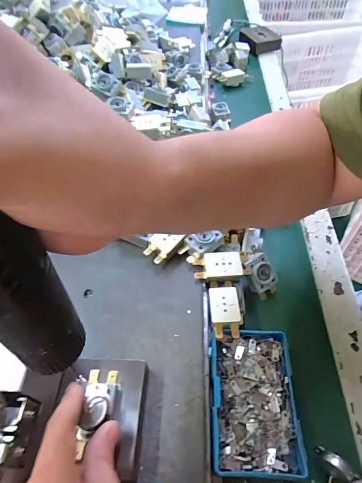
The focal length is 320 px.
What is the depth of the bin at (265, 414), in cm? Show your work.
Endpoints: (254, 330), (261, 478)
Real span ≈ 12.8 cm
Span in pixels = √((261 - 254)² + (478 - 330)²) = 148 px
Distance from the camera = focal length × real span / span in pixels = 320 × 12.8 / 148 = 27.7 cm
